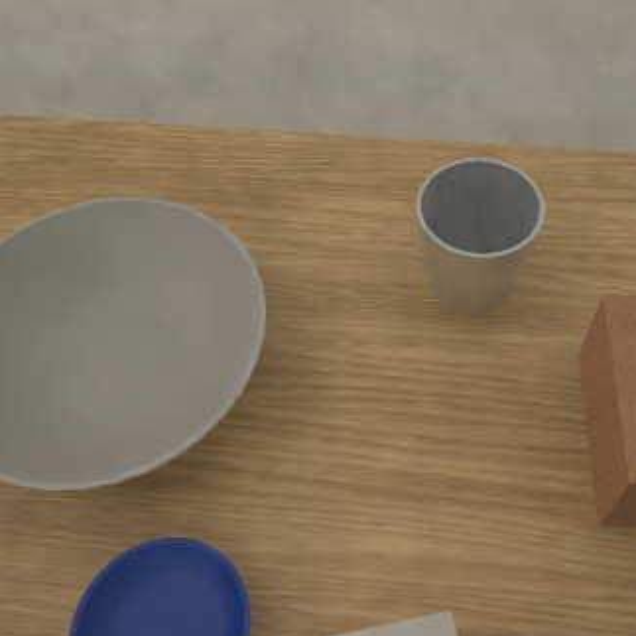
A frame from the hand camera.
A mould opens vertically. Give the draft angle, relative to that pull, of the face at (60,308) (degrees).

56 degrees

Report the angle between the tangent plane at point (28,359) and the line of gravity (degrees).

58 degrees

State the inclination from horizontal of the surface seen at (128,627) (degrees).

0 degrees

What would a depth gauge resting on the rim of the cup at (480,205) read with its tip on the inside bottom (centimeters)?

7.0 cm

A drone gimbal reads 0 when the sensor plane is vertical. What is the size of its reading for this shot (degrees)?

58 degrees

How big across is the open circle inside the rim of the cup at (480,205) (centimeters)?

6.4 cm

